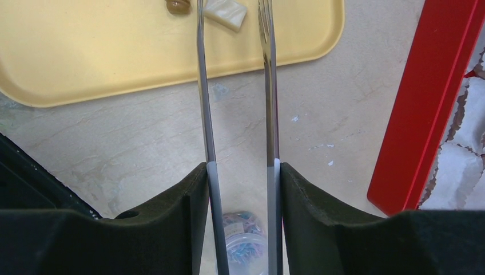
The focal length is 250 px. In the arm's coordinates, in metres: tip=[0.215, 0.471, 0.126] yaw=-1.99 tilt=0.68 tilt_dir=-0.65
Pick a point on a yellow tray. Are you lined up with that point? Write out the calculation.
Yellow tray: pixel (95, 48)
Going straight down, the gripper lands at: (226, 131)
Offset right in the picture ≈ -0.112 m
Offset up in the picture ≈ 0.078 m
Picture right, in the arm's axes = (cos(yaw), sin(yaw)) = (cos(-1.99), sin(-1.99)) = (-0.407, -0.913)
Picture up, in the arm's axes = (-sin(yaw), cos(yaw)) = (0.913, -0.407)
Move = offset right × picture right + offset up × picture up = -0.112 × (-0.407, -0.913) + 0.078 × (0.913, -0.407) = (0.117, 0.071) m
Goal = tip + move = (0.215, 0.471) + (0.117, 0.071) = (0.332, 0.542) m
Length of the move = √(0.117² + 0.071²) = 0.137 m
Lined up (within 0.02 m)? 0.137 ≥ 0.02, so no
